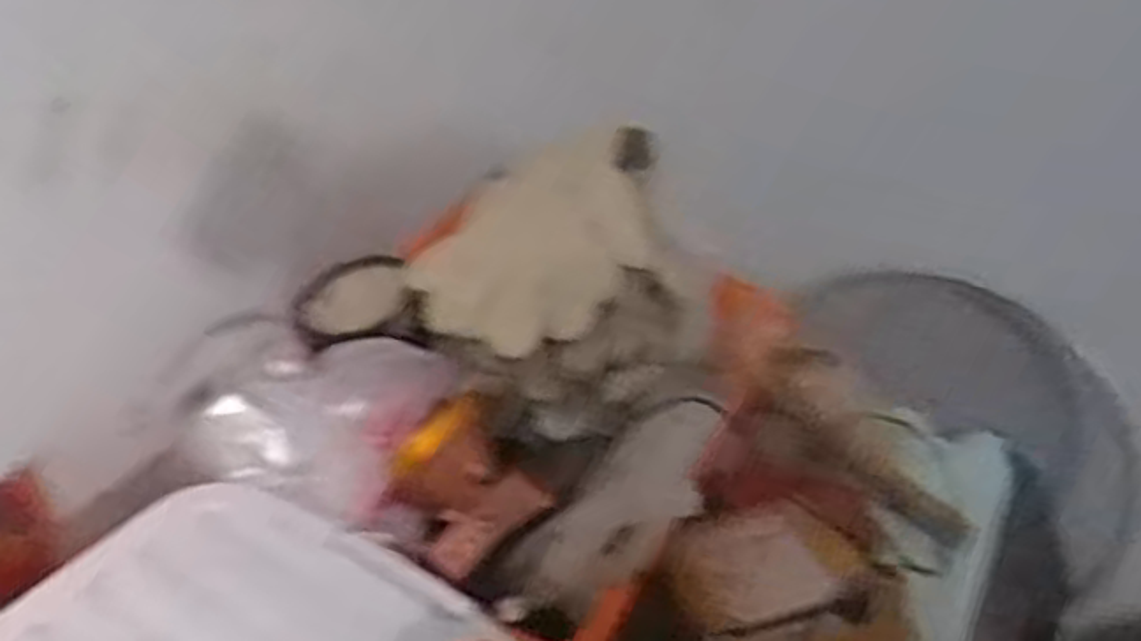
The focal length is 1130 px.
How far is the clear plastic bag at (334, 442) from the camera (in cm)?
65.6
